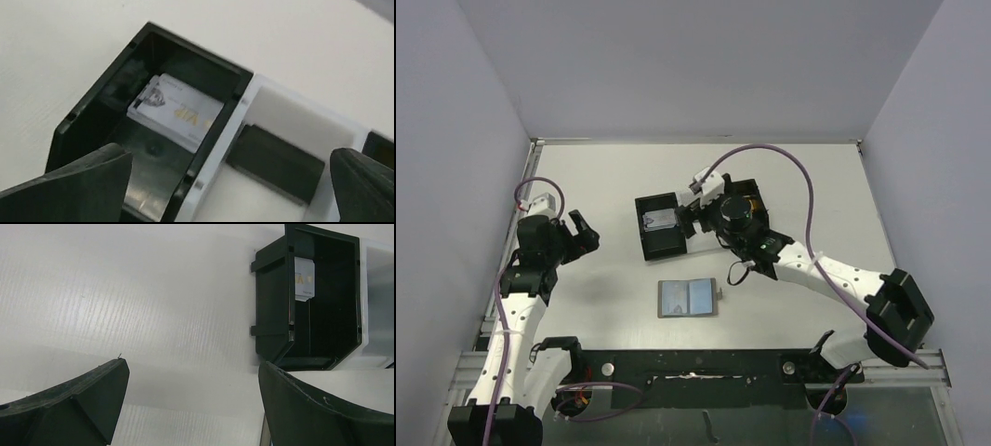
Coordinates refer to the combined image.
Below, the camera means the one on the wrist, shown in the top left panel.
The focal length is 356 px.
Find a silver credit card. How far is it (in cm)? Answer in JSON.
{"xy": [176, 111], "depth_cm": 38.5}
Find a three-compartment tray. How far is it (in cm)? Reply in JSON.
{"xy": [219, 133], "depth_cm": 31.2}
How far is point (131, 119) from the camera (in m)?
0.383
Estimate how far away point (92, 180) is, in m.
0.111
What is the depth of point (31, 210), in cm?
8.0
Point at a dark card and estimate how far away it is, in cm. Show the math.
Location: (274, 161)
Endpoints: (265, 184), (287, 143)
Apparent size = √((287 - 265)² + (184 - 143)²) = 47 px
Actual size ≈ 5.2 cm
Distance from the camera = focal length × actual size / apparent size = 356 × 5.2 / 47 = 39.4 cm
